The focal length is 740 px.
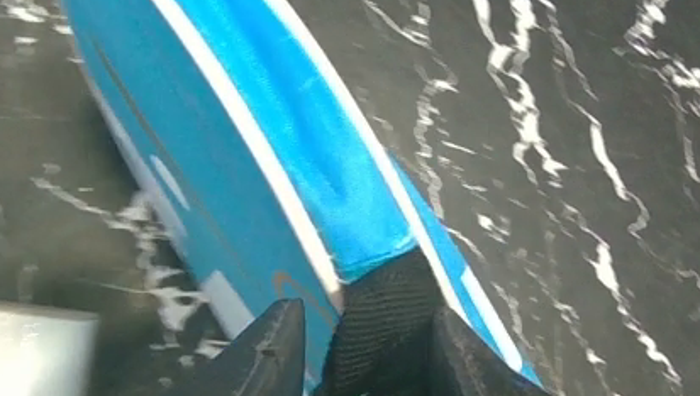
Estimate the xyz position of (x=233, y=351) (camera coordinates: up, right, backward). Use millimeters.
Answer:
(-23, -18, -112)

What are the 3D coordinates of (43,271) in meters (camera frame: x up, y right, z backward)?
(-0.034, -0.141, -0.341)

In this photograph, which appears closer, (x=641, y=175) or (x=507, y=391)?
(x=507, y=391)

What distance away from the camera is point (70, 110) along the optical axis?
35.4cm

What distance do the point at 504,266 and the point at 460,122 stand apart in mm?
85

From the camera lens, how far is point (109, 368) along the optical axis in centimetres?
34.3

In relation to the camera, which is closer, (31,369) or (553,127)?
(31,369)

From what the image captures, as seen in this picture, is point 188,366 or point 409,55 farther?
point 409,55

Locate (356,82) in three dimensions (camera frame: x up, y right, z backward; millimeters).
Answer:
(62, 4, -402)

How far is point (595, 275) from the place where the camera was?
1.420 feet

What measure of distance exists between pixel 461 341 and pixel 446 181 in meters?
0.298

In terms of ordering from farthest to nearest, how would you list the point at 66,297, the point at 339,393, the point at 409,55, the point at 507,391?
the point at 409,55 → the point at 66,297 → the point at 339,393 → the point at 507,391

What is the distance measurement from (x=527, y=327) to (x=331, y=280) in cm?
30.2

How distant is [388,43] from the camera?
0.411 metres

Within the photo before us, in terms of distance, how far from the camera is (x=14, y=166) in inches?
13.51

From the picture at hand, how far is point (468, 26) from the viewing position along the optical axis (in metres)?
0.428

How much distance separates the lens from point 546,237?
1.395 feet

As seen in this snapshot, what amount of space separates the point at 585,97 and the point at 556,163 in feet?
0.156

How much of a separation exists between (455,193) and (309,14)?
0.412 ft

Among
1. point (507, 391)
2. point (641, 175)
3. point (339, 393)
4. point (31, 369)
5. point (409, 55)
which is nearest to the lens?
point (507, 391)

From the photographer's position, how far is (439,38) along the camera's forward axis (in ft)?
1.381

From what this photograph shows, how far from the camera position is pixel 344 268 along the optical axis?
0.137 m

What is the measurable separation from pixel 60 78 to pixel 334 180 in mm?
257
